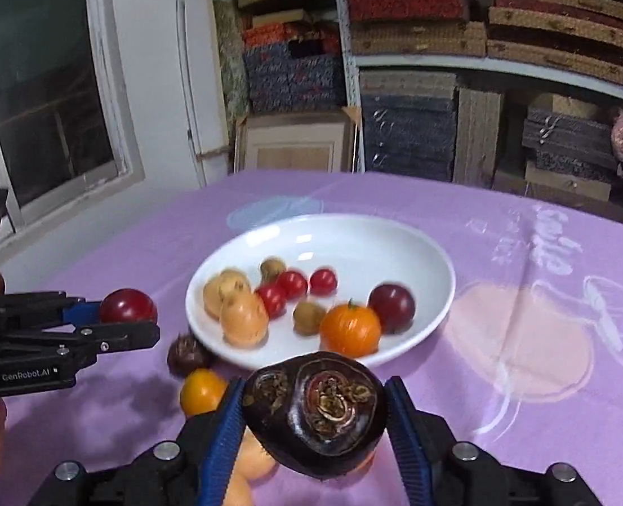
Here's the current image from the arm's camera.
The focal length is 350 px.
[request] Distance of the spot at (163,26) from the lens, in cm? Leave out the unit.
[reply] 123.2
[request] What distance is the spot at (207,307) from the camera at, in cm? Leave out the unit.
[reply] 31.4
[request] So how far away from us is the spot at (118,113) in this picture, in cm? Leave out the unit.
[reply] 127.1
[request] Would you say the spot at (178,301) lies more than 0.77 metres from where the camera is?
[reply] No
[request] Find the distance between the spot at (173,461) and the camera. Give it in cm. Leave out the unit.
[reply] 6.4
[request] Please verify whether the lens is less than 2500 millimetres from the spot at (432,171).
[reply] Yes
